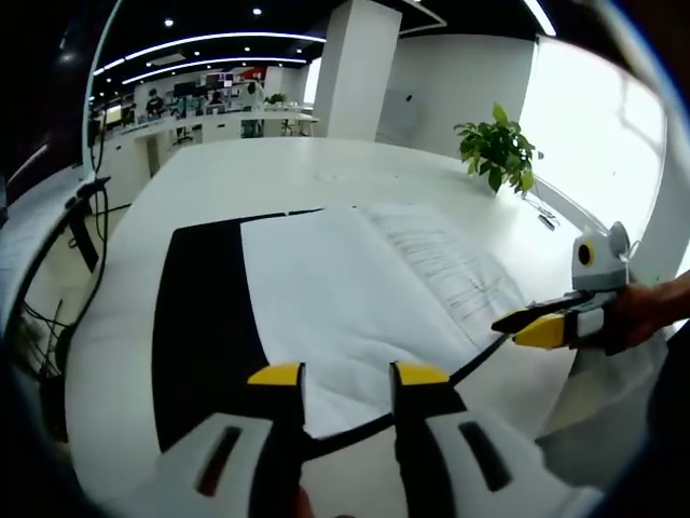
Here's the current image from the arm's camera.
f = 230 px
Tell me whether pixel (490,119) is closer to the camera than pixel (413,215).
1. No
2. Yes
1. No
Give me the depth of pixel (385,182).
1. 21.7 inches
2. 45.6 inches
1. 21.7 inches
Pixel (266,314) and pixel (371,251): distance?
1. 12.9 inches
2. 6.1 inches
2. 6.1 inches
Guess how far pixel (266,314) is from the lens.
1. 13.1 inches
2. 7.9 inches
2. 7.9 inches
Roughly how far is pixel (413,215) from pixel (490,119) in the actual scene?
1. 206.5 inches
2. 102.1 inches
2. 102.1 inches
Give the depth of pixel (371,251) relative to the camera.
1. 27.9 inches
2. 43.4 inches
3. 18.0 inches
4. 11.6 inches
4. 11.6 inches
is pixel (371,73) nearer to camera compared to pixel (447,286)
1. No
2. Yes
1. No
